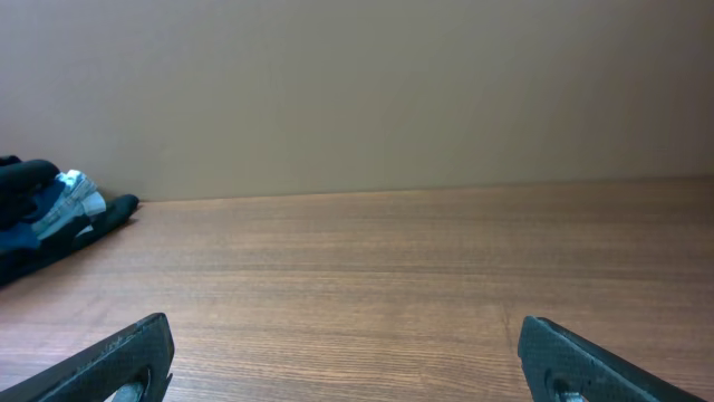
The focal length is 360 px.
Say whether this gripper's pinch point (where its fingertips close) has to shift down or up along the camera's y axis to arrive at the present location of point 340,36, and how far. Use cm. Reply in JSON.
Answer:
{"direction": "up", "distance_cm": 27.3}

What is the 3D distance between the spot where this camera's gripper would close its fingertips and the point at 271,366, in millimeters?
265

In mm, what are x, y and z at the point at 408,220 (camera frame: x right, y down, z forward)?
(81, 30, 531)

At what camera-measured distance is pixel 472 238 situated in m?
0.469

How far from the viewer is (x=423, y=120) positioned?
22.32 inches

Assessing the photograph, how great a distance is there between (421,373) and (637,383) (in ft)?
0.864

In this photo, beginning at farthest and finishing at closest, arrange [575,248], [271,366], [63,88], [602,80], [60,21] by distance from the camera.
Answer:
[63,88] → [60,21] → [602,80] → [575,248] → [271,366]

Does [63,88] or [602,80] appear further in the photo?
[63,88]

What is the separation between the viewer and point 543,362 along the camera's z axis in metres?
0.084

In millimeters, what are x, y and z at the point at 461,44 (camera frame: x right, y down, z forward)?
(152, -219, 506)

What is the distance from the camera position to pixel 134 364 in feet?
0.255

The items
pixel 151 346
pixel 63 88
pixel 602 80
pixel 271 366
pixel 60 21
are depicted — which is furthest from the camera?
pixel 63 88

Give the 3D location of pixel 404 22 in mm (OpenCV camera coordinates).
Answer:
(71, -247, 504)

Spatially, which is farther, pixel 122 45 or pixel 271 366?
pixel 122 45

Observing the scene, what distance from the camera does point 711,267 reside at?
369 millimetres

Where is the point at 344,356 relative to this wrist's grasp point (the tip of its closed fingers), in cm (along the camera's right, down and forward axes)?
(-0.8, 10.5, 22.8)

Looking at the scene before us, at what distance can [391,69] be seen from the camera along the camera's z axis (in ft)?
1.764

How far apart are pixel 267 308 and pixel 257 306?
0.014m

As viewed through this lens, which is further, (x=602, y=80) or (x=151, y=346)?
(x=602, y=80)

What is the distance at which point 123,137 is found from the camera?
66.4 centimetres

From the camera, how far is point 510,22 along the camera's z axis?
1.588ft

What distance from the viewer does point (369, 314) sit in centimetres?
36.7

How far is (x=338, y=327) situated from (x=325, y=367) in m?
0.048

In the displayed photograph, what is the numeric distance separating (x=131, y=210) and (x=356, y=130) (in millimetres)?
441

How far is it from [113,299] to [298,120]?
36.2 cm

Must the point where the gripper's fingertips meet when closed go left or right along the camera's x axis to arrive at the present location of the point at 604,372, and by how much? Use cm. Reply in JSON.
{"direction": "right", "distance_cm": 4.6}

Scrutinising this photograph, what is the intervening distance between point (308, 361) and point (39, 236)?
0.483 meters
